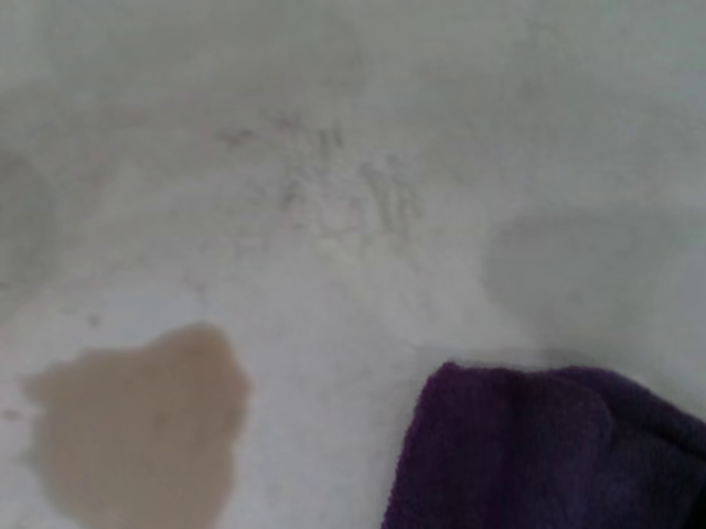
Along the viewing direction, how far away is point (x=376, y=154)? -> 24.2 cm.
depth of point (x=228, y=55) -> 24.0 cm.
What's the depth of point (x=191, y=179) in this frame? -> 23.7 cm.
